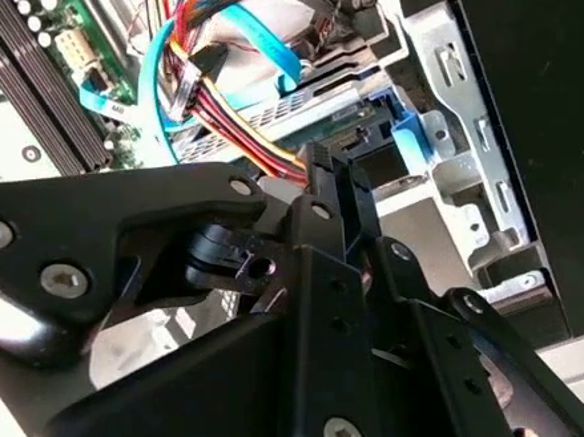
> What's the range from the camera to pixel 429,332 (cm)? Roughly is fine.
about 9 centimetres
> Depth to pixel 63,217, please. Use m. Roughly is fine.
about 0.08 metres
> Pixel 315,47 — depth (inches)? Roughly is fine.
about 11 inches
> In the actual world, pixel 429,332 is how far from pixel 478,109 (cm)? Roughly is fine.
about 8 centimetres
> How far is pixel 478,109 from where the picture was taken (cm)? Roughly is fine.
about 15 centimetres
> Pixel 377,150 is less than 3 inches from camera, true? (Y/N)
N
